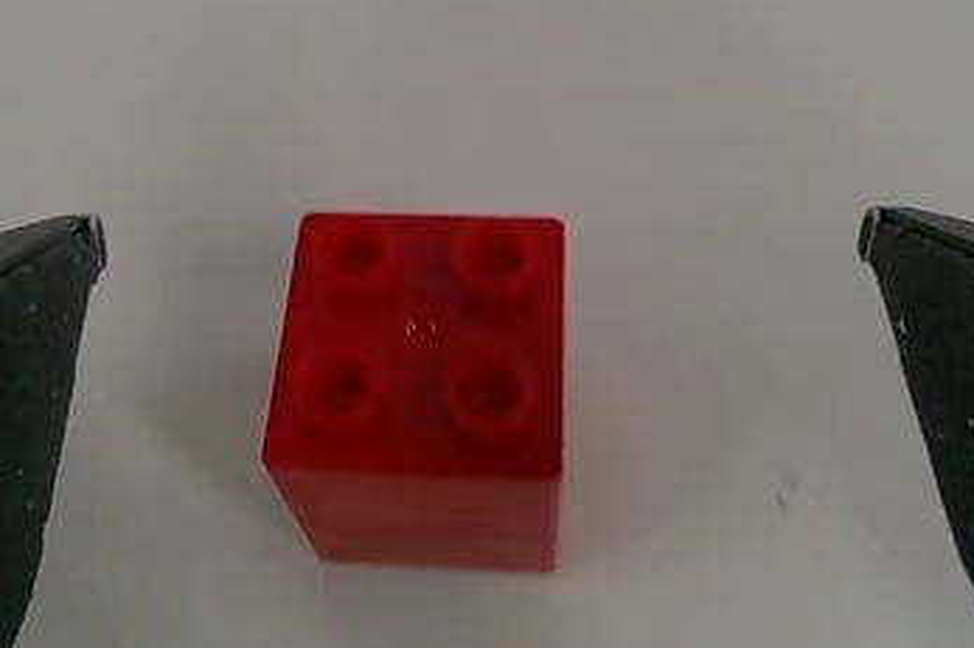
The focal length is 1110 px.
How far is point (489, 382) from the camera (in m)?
0.116
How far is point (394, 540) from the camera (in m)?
0.130
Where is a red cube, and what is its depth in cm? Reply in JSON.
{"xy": [414, 413], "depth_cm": 11.5}
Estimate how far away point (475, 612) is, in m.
0.137
